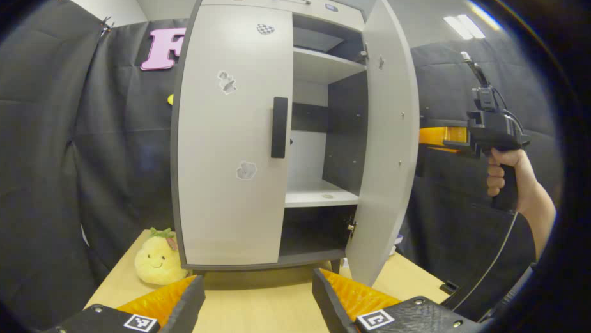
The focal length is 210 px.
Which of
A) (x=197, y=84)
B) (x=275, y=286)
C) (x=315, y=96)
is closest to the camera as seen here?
(x=197, y=84)

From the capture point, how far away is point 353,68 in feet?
1.849

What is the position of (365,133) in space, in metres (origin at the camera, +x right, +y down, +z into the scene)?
(0.219, -0.116, 0.600)

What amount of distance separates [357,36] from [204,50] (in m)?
0.497

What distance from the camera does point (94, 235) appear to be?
2.014 ft

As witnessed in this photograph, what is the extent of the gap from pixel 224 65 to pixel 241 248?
537mm

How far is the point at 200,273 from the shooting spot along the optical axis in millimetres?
532

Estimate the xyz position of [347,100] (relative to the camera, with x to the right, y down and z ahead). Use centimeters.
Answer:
(19.0, -26.3, 67.1)

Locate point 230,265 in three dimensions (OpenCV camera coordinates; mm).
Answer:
(-175, 324, 498)

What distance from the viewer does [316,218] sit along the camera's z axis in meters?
0.843

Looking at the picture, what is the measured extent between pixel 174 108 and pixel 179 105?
0.014 meters

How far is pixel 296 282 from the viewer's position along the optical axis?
609 mm

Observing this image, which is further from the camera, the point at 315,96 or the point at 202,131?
the point at 315,96

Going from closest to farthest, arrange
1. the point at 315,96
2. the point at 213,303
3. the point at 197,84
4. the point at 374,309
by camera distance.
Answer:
the point at 374,309 < the point at 197,84 < the point at 213,303 < the point at 315,96

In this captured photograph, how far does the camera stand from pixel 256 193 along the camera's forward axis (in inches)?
19.06

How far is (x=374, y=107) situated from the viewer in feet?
1.731

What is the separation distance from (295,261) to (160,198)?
0.700 m

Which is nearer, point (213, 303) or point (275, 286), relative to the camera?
point (213, 303)

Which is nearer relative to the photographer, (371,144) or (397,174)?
(397,174)

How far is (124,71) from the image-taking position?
1.995 ft

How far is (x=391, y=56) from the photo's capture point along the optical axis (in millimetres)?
383

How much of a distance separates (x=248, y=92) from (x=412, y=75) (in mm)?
375

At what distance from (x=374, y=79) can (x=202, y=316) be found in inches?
35.19
